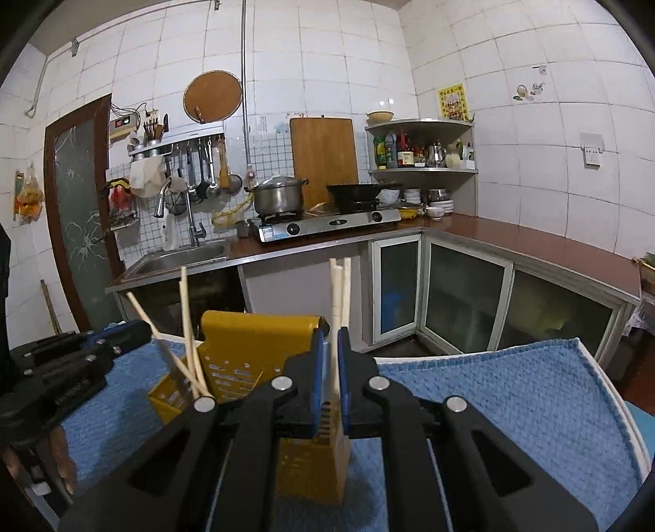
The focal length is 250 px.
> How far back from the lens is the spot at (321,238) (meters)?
about 1.090 meters
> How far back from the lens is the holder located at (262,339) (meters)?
about 0.187 meters
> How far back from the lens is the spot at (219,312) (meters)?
about 0.200 meters
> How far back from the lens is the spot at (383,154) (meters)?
about 1.577 meters
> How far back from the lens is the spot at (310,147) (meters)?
about 1.447 meters
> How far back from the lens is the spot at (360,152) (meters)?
about 1.597 meters
